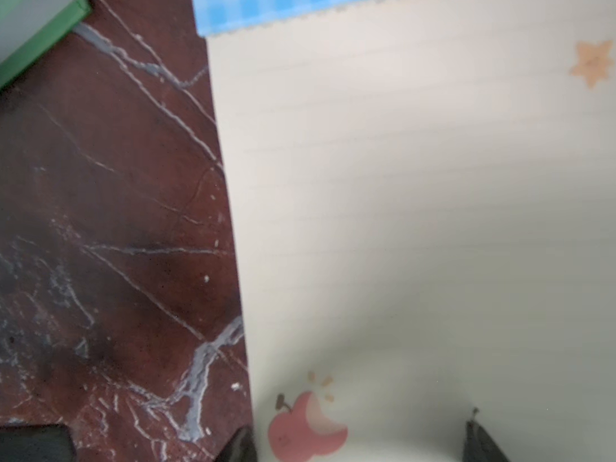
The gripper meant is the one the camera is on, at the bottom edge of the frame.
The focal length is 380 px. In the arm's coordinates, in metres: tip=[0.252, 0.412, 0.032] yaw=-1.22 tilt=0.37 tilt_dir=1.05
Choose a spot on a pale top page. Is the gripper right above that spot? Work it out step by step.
Pale top page: pixel (439, 122)
Going straight down, the gripper lands at: (363, 432)
Error right in the picture ≈ 0.016 m
Error up in the picture ≈ 0.073 m
Picture right, in the arm's axes = (cos(yaw), sin(yaw)) = (cos(-1.22), sin(-1.22)) = (0.344, -0.939)
Picture up, in the arm's axes = (-sin(yaw), cos(yaw)) = (0.939, 0.344)
Move = error right × picture right + error up × picture up = 0.016 × (0.344, -0.939) + 0.073 × (0.939, 0.344) = (0.074, 0.010) m
New position = tip + move = (0.252, 0.412) + (0.074, 0.010) = (0.326, 0.422) m
Length of the move = √(0.074² + 0.010²) = 0.075 m
Lined up (within 0.02 m)? 0.075 ≥ 0.02, so no
